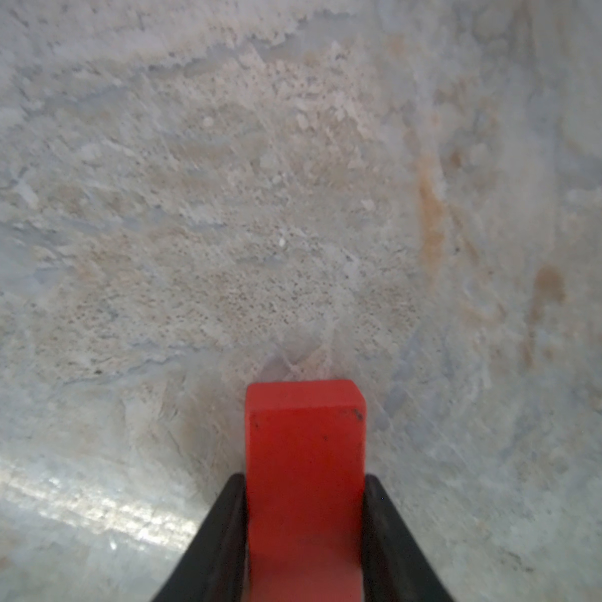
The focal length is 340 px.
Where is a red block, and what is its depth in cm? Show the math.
Position in the image: (303, 419)
Edges: (247, 491), (363, 491)
Size in the image = 363 − 247 = 116 px
Physical size ≈ 2.9 cm
Distance from the camera = focal length × physical size / size in the image = 340 × 2.9 / 116 = 8.5 cm
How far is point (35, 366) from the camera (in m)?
0.09
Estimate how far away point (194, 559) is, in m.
0.07
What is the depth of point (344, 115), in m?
0.09
